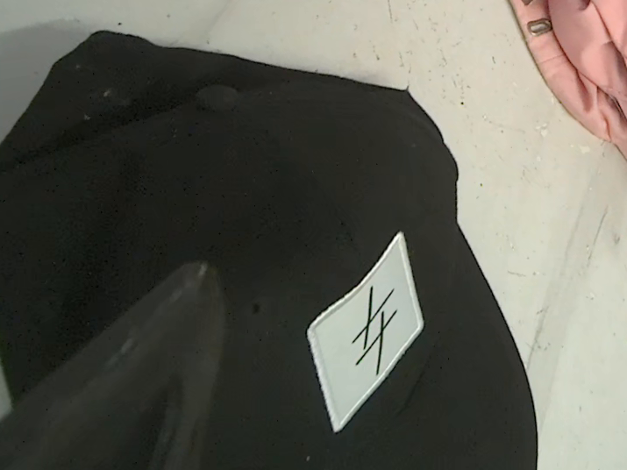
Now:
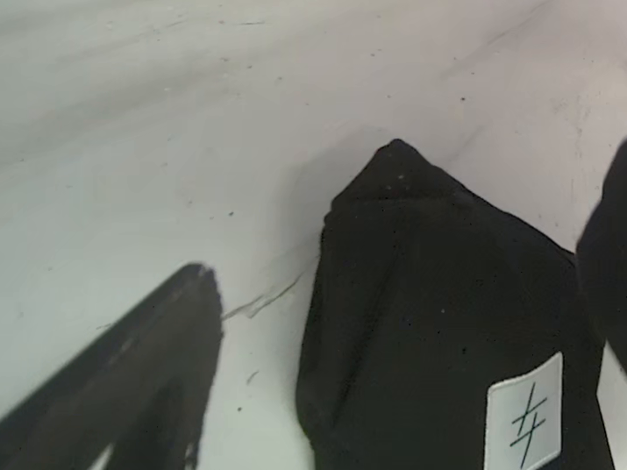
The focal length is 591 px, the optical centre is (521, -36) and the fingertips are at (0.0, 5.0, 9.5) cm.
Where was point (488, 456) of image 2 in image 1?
[328, 391]
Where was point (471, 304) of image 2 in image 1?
[253, 243]
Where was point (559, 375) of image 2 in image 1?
[403, 258]
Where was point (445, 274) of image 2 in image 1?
[202, 219]
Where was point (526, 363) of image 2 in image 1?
[354, 276]
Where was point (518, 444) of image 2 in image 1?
[367, 355]
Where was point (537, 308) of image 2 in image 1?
[353, 204]
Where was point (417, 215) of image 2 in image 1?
[135, 149]
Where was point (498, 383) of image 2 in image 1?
[320, 316]
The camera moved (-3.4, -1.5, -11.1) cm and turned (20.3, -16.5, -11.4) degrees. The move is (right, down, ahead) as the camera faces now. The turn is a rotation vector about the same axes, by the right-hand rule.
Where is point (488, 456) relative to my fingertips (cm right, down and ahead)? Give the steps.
In image 1: (328, 391)
Lens distortion: small
Without the rotation = (328, 391) rotated by (-20.3, 16.5, 11.4) degrees = (338, 717)
Shift in y = 717 - 456 = 261 px
Pixels from centre = 717 - (-36) = 753 px
Depth = (focal length * move down - pixels from centre * move ahead) / shift = (591 * (-1.5) - 753 * (-11.1)) / 261 = (-886.5 - (-8358.3)) / 261 = 7471.8 / 261 = 28.6 cm
Right of the camera: about -1.6 cm
Down from the camera: about 22.4 cm
Offset = (right, down, depth) - fingertips = (-1.6, 22.4, 28.6) - (0.0, 5.0, 9.5) = (-1.6, 17.4, 19.1) cm
Would the fingertips close on that exact spot? no
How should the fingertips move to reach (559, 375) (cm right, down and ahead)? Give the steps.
In image 1: (403, 258)
Lens distortion: small
Without the rotation = (403, 258) rotated by (-20.3, 16.5, 11.4) degrees = (473, 549)
Shift in y = 549 - 375 = 174 px
Pixels from centre = 549 - (-36) = 585 px
Depth = (focal length * move down - pixels from centre * move ahead) / shift = (591 * (-1.5) - 585 * (-11.1)) / 174 = (-886.5 - (-6493.5)) / 174 = 5607 / 174 = 32.2 cm
Right of the camera: about 2.1 cm
Down from the camera: about 21.0 cm
Offset = (right, down, depth) - fingertips = (2.1, 21.0, 32.2) - (0.0, 5.0, 9.5) = (2.1, 16.0, 22.7) cm
Would the fingertips close on that exact spot? no
